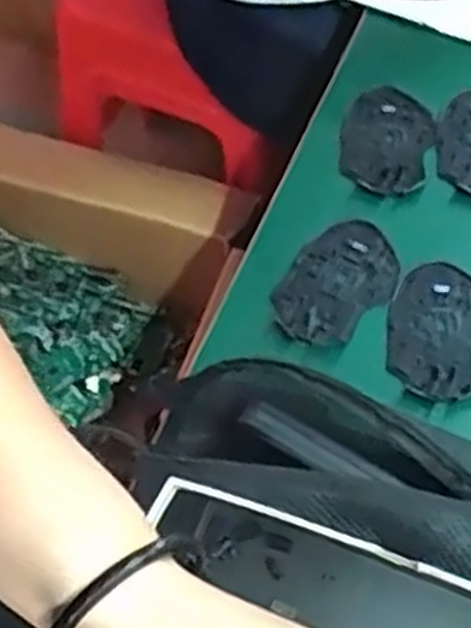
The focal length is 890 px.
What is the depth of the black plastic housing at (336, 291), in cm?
66.7
